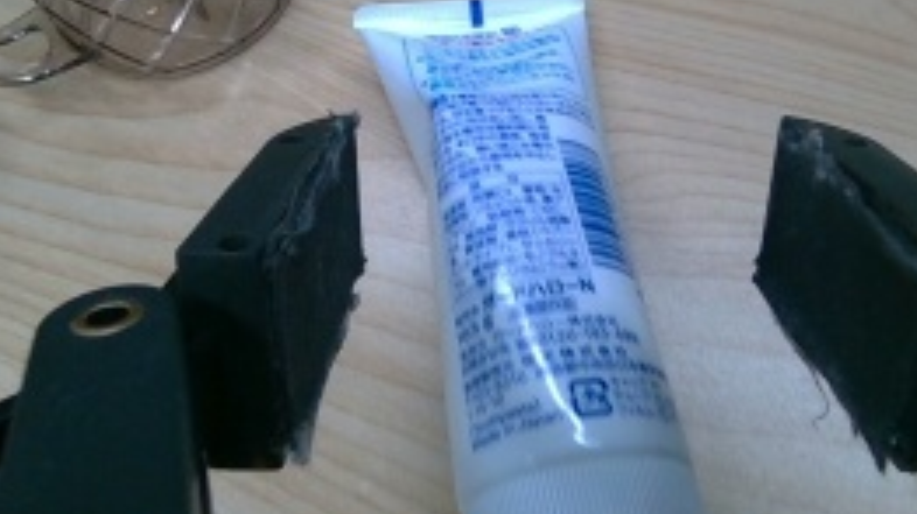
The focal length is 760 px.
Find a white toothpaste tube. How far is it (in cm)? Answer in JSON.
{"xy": [579, 494], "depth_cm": 11.1}
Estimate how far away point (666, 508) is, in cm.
11.1
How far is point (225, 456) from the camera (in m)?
0.071
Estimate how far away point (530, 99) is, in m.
0.162
